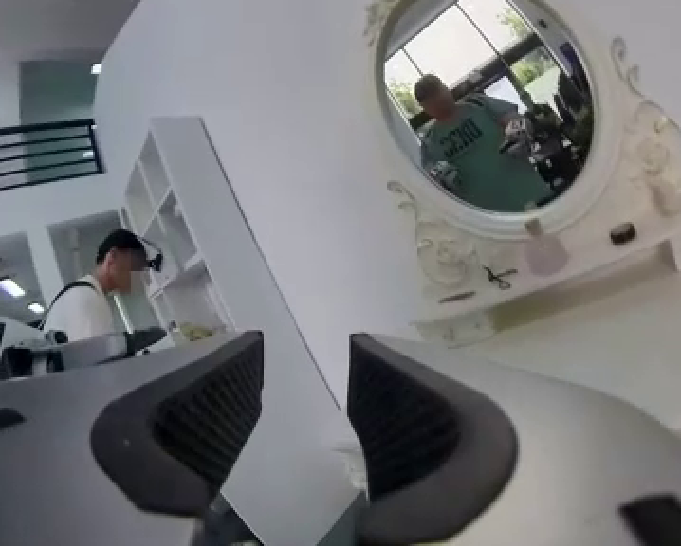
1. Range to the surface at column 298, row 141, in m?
It's 0.841 metres away.
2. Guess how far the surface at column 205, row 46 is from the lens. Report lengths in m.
Approximately 0.906 metres.
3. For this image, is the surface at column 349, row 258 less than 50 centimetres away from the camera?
Nope.
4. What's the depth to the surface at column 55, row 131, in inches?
88.1 inches from the camera.
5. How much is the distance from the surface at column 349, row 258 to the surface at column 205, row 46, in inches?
About 43.7 inches apart.
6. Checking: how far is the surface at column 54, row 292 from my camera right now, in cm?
Its depth is about 201.9 centimetres.
